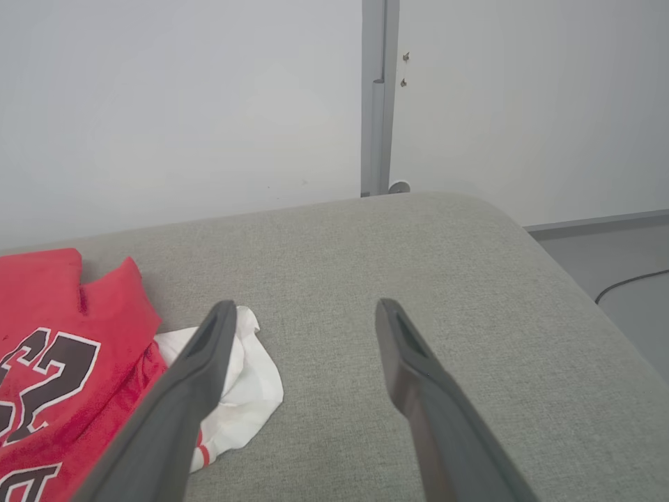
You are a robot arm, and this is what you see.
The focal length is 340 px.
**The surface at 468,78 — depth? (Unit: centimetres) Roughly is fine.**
Its depth is about 64 centimetres.

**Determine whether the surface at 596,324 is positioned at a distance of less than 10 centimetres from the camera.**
nope

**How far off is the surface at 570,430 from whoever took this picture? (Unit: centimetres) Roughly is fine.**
24 centimetres or so.

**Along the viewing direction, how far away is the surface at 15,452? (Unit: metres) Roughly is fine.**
0.18 metres or so.

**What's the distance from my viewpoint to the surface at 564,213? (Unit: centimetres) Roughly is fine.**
It's 92 centimetres away.

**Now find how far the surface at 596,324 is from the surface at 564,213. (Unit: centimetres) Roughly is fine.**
It's about 73 centimetres.

